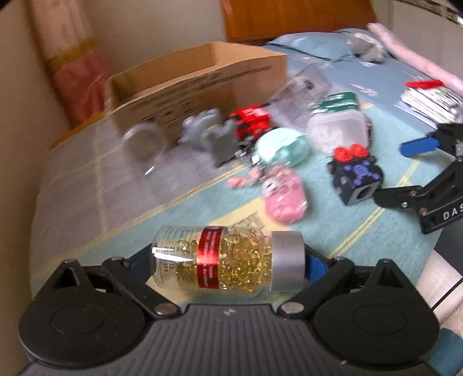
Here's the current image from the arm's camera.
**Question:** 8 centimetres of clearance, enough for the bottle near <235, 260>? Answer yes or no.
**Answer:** Yes

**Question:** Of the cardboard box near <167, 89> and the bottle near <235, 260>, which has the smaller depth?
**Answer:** The bottle

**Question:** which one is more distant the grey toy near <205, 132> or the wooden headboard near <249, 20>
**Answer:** The wooden headboard

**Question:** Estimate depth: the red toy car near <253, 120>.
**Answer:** About 23.2 centimetres

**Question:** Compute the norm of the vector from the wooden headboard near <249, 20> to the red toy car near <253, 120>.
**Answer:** About 109.6 centimetres

